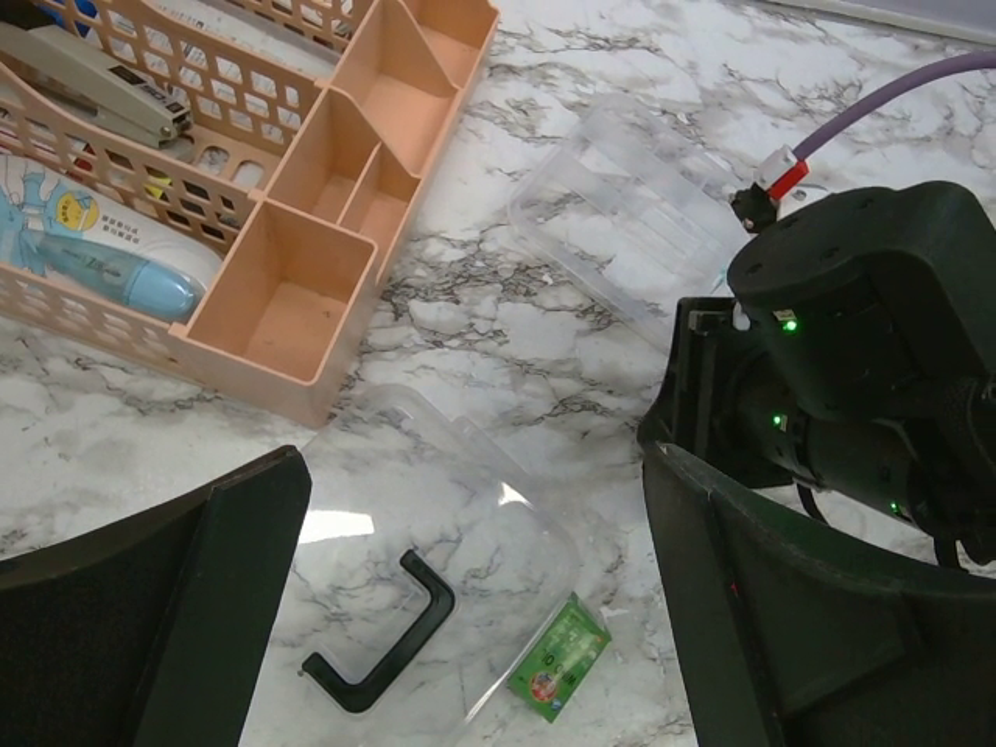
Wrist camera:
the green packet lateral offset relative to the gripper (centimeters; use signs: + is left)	-4.5
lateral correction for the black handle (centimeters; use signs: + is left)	6.6
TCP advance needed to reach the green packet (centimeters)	2.2
